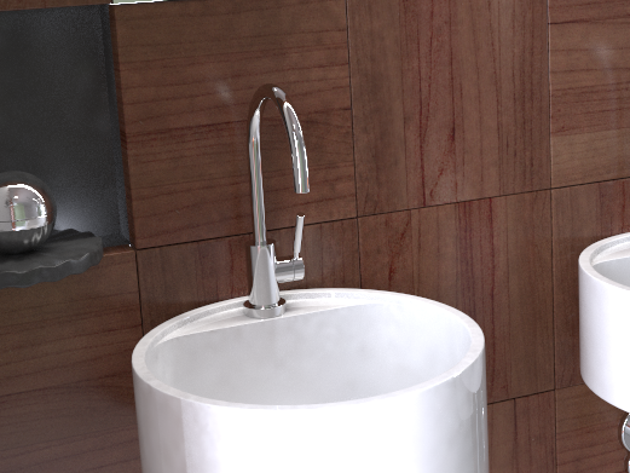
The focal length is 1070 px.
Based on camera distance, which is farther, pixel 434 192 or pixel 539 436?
pixel 539 436

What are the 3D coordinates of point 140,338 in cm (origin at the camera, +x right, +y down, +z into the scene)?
(-23, 13, 142)

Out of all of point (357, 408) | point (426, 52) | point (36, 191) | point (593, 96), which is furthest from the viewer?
point (593, 96)

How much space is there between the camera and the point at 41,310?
4.49ft

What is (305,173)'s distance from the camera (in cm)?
122

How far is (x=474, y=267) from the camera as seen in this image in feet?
5.22

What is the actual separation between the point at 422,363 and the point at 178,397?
0.41 m

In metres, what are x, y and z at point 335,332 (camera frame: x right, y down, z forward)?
(0.03, 0.13, 1.44)

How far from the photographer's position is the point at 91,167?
1.47 m

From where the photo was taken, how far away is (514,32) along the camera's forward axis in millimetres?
1536

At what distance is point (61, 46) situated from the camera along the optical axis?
4.66ft

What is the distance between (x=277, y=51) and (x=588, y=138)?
51cm

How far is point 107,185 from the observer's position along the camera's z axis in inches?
58.4

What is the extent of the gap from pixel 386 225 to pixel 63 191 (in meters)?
0.45

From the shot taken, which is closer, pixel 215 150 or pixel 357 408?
pixel 357 408

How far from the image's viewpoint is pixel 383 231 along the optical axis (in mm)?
1524

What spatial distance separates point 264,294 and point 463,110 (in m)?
0.40

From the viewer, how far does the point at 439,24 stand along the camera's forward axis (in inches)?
58.7

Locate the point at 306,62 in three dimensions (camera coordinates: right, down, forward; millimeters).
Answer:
(-11, -234, 1429)

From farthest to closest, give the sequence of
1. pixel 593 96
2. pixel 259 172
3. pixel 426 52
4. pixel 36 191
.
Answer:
pixel 593 96 → pixel 426 52 → pixel 259 172 → pixel 36 191

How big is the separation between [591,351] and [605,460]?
34 centimetres

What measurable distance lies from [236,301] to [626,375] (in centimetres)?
52

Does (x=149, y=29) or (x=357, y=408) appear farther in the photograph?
(x=149, y=29)
